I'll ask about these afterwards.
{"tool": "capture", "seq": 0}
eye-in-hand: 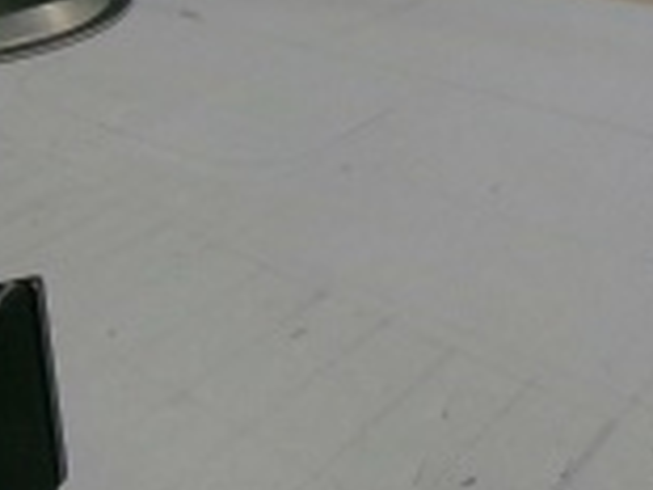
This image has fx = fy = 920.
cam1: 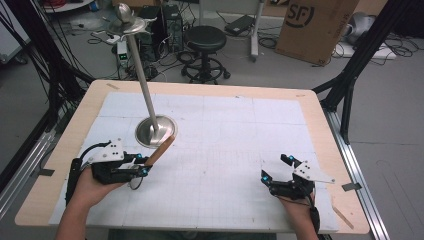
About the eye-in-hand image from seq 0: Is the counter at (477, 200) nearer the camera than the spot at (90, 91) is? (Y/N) Y
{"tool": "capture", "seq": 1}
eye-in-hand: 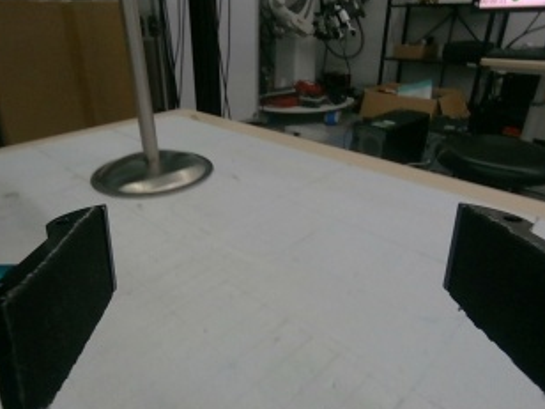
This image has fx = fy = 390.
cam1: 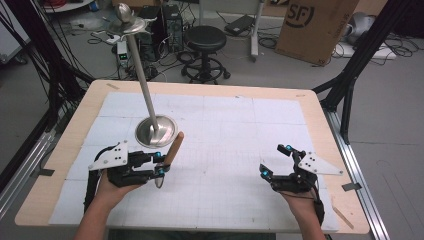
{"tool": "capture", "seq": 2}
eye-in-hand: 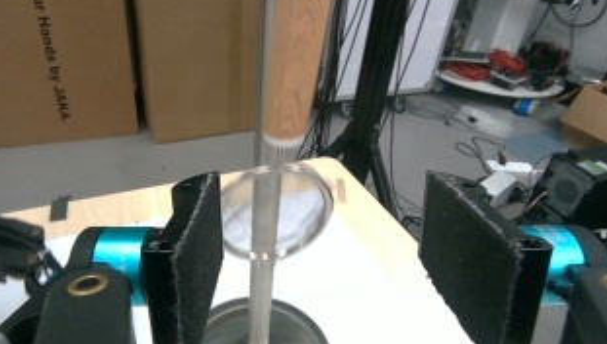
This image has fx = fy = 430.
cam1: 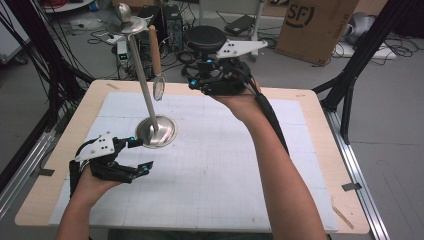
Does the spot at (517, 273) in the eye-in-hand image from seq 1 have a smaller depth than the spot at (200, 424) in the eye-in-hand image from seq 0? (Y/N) Y
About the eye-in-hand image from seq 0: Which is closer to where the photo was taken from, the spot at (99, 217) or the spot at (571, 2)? The spot at (99, 217)
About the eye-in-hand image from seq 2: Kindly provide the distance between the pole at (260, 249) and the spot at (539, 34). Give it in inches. 147.7 in
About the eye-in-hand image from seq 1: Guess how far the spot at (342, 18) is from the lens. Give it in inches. 119.0 in
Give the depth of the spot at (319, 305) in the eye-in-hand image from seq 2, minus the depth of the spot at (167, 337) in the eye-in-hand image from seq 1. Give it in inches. 9.2 in
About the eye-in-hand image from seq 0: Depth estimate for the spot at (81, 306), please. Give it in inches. 9.1 in
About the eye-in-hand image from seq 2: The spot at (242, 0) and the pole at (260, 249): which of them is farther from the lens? The spot at (242, 0)
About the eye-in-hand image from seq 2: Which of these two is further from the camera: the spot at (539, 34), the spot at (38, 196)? The spot at (539, 34)
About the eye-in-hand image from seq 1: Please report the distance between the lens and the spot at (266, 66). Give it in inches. 133.5 in
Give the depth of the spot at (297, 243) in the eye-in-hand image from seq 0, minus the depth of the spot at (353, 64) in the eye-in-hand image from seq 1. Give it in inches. -136.0 in
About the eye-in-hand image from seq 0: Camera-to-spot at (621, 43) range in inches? 14.7 in
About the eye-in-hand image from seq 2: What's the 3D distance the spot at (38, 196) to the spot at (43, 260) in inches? 57.0 in
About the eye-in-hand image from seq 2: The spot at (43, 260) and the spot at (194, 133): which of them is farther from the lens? The spot at (194, 133)
